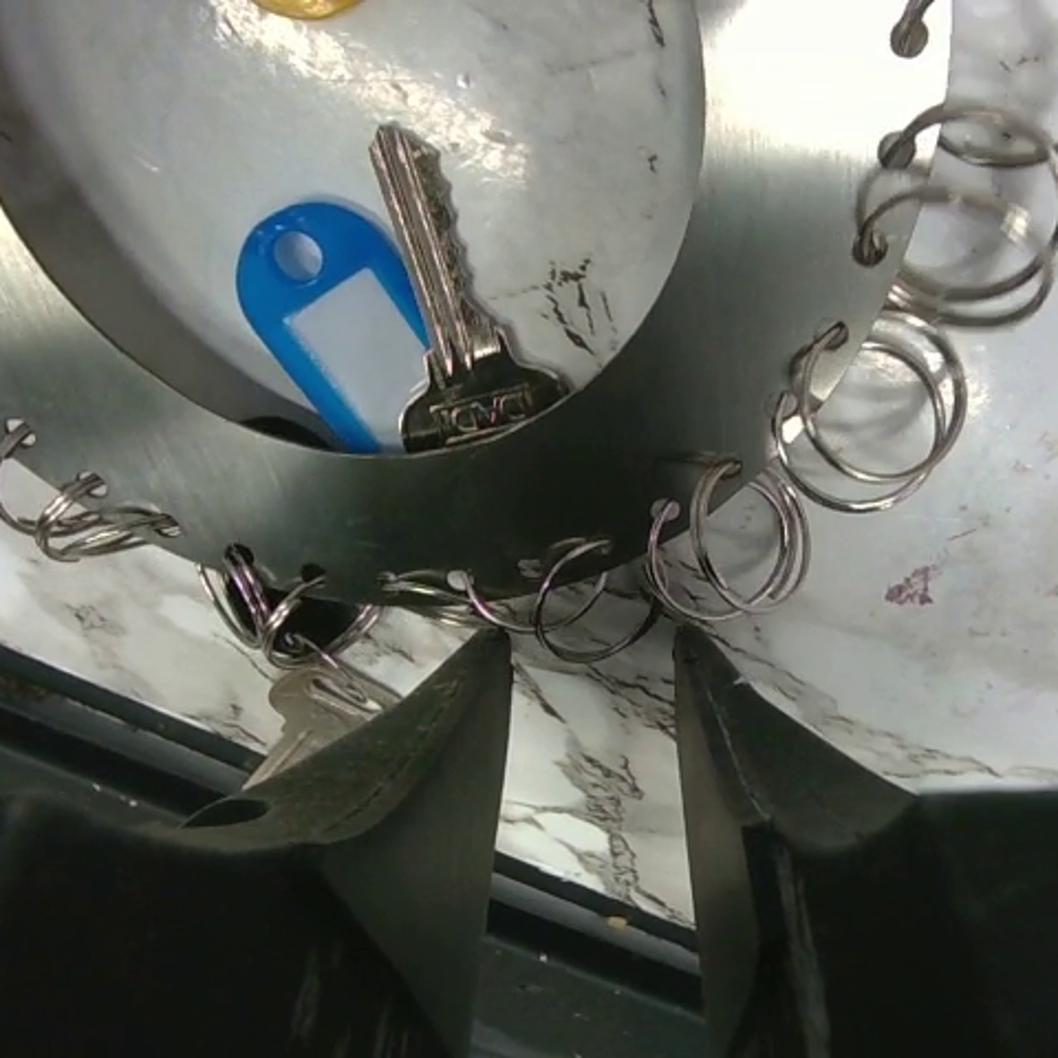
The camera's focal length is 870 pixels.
Operator: How wide is the blue tag from the gripper's point of view? Report lengths in centimeters. Return JSON.
Robot: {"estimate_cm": 3.0}
Operator: What's the depth of the silver key @ column 479, row 395 in this frame? Report lengths in centimeters. Return JSON.
Robot: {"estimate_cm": 12.2}
Operator: What is the distance between the blue tag @ column 327, row 298 and the silver key @ column 479, row 395, measured point to point? Report lengths in centimeters. Return JSON.
Robot: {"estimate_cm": 2.4}
